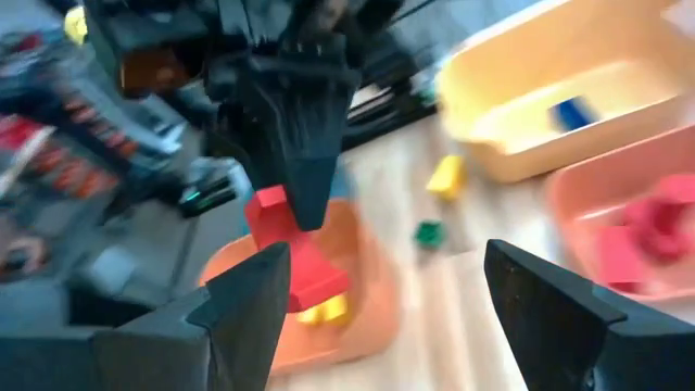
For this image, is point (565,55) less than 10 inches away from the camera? No
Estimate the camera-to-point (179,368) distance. About 2.1 inches
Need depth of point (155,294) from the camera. About 44.7 inches
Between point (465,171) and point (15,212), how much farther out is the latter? About 80.3 inches
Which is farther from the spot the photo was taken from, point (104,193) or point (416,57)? Point (104,193)
